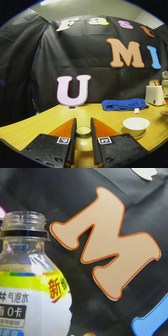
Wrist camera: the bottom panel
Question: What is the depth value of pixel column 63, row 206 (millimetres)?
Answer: It's 608 millimetres away.

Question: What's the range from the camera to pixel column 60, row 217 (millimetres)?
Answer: About 593 millimetres from the camera.

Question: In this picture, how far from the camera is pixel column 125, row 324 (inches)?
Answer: Estimated at 21.8 inches.

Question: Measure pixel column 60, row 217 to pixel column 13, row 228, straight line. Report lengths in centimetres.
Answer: Approximately 52.8 centimetres.

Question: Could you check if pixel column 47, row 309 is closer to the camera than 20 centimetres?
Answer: Yep.

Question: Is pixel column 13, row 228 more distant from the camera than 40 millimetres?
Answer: Yep.

